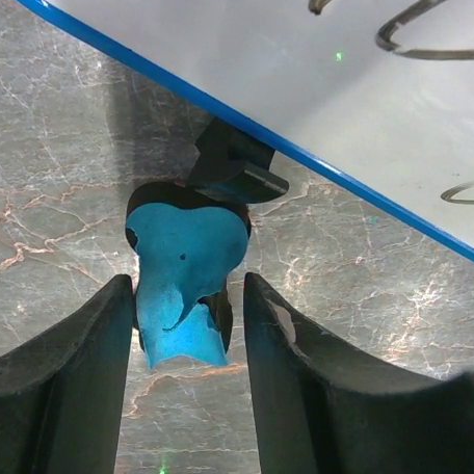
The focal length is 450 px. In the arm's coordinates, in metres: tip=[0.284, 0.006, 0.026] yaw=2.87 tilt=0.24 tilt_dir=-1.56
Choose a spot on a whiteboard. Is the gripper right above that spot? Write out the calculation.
Whiteboard: pixel (431, 84)
Going straight down, the gripper lands at: (186, 282)
Offset right in the image: about 0.042 m
Offset up in the image: about 0.081 m
Image right, in the arm's axes = (cos(yaw), sin(yaw)) = (cos(2.87), sin(2.87)) = (-0.963, 0.268)
Image up, in the arm's axes = (-sin(yaw), cos(yaw)) = (-0.268, -0.963)
Move = offset right * image right + offset up * image up = 0.042 * (-0.963, 0.268) + 0.081 * (-0.268, -0.963) = (-0.062, -0.067) m
Target = tip + move = (0.284, 0.006) + (-0.062, -0.067) = (0.222, -0.061) m
Distance to move = sqrt((-0.062)^2 + (-0.067)^2) = 0.091 m
Lined up (within 0.02 m)? 0.091 >= 0.02, so no
